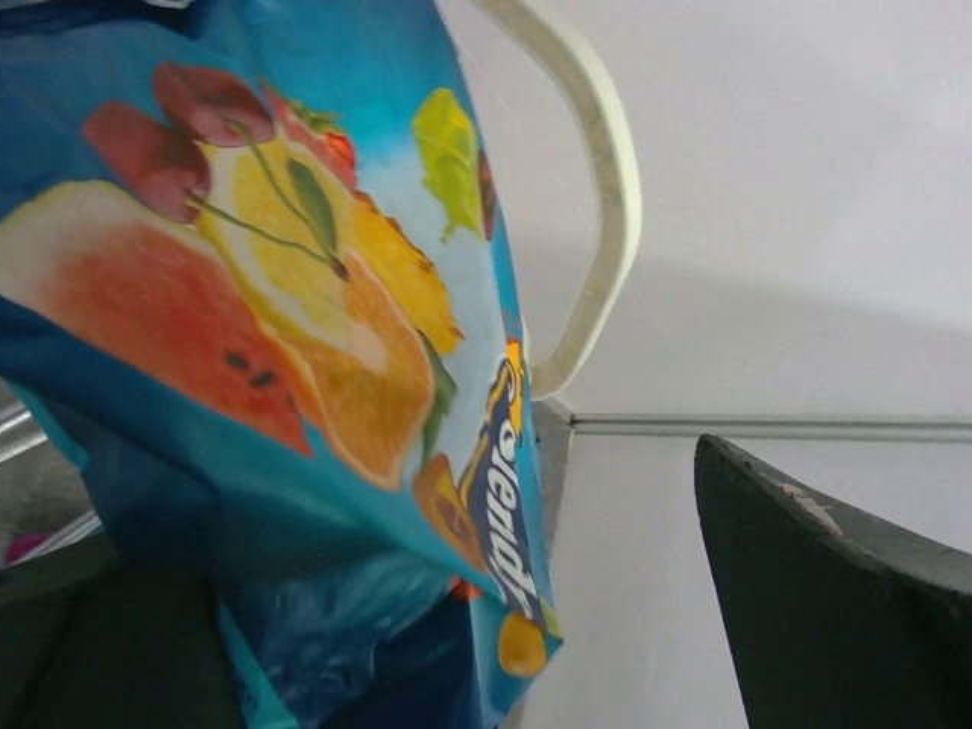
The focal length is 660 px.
Query: Say the depth of the large blue fruit bag at column 179, row 211. I need it in centimetres.
Result: about 7.8 cm
Query: How far do I need to slide sideways to line up with the large blue fruit bag at column 179, row 211, in centimetres?
Result: 3.7 cm left
